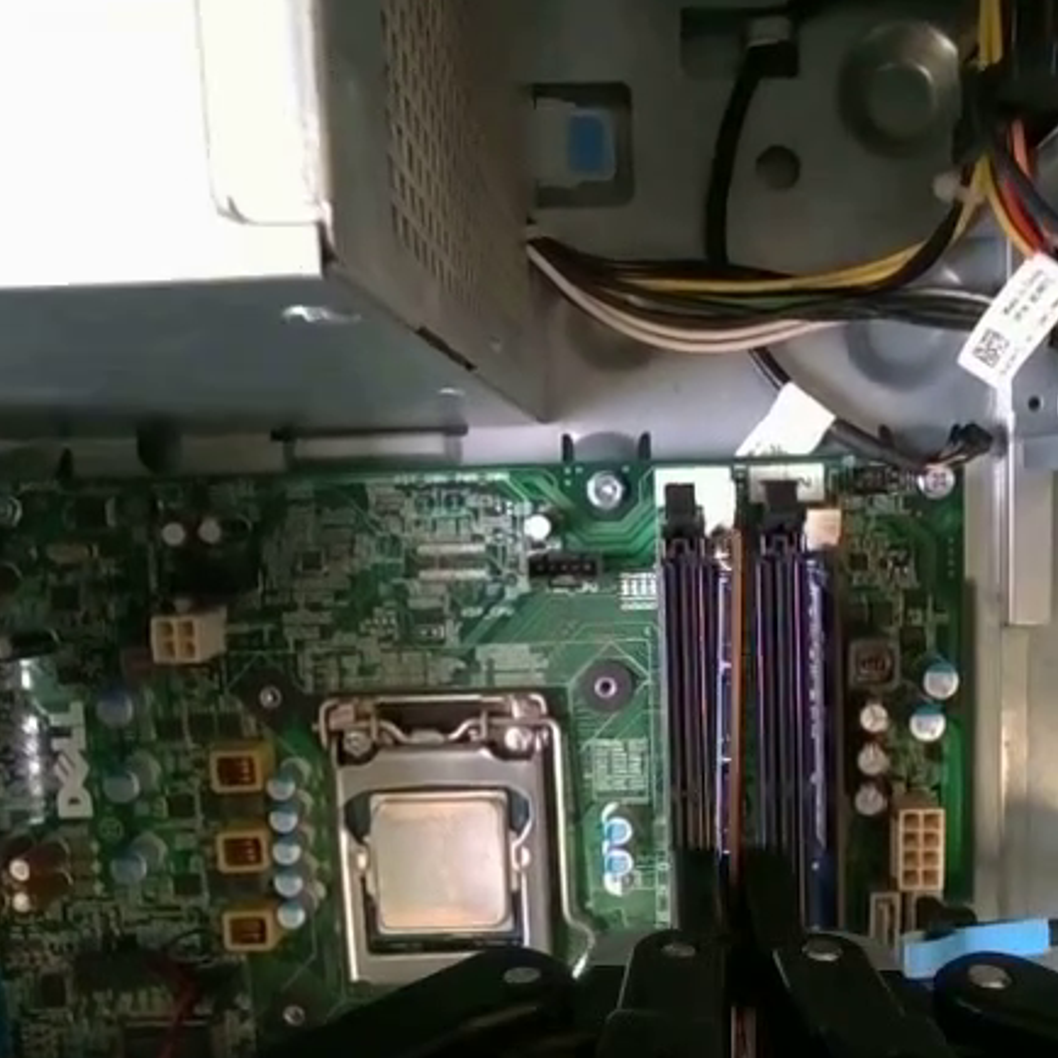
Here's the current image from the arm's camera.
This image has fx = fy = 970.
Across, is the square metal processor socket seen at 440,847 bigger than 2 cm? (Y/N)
Y
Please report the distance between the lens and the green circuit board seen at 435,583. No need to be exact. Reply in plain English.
Approximately 21 cm.
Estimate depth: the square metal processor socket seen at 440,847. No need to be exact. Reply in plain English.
The camera is 21 cm from the square metal processor socket seen at 440,847.
